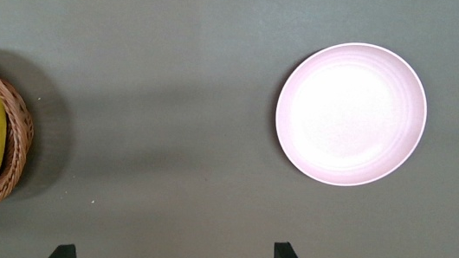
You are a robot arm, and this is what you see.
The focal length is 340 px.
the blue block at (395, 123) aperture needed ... No blue block in view.
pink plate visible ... Yes.
